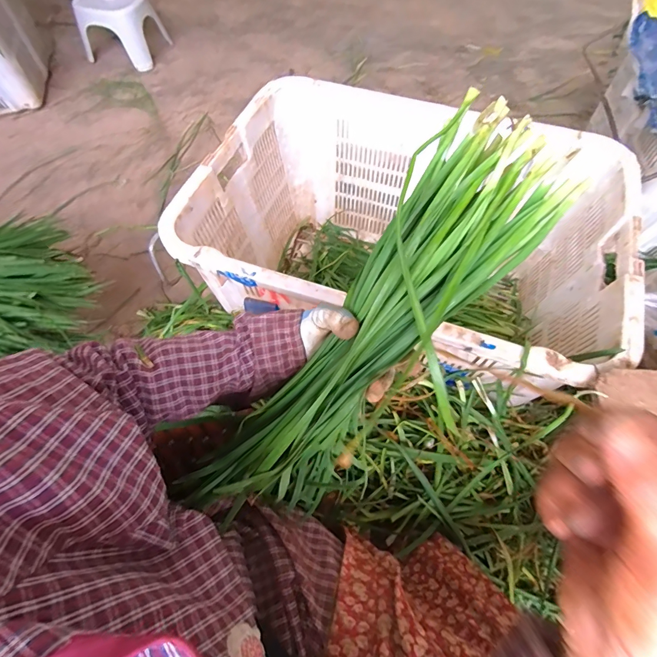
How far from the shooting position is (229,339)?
14.91 inches

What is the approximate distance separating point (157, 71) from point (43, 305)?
4.195 feet

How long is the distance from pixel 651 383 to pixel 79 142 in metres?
1.595

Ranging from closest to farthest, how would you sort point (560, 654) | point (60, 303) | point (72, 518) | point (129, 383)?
1. point (560, 654)
2. point (72, 518)
3. point (129, 383)
4. point (60, 303)

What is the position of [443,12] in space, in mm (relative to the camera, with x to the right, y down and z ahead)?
(497, -1370, 1563)

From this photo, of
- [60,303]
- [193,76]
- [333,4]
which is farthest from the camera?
[333,4]

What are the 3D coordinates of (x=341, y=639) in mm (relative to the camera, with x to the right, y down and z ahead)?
(11, 273, 317)

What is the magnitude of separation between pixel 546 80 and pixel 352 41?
2.526 feet

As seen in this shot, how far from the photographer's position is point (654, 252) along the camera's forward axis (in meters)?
0.835

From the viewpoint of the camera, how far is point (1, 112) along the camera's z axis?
4.001 feet

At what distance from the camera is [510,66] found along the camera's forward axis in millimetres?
1339

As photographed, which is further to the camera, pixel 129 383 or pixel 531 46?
pixel 531 46

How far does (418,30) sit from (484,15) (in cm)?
30.9

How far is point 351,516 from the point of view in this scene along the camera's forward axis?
1.612 ft

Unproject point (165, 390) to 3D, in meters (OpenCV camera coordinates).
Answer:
(-0.158, 0.060, 0.349)

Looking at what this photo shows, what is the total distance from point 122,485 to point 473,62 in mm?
1713

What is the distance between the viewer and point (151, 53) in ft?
4.756

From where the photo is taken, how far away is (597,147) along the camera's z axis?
605 millimetres

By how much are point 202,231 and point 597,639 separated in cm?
66.4

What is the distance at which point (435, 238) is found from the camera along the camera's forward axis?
293 mm

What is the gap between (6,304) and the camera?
57.8 cm

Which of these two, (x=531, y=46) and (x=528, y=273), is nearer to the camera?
(x=528, y=273)

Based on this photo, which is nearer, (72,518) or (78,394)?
(72,518)
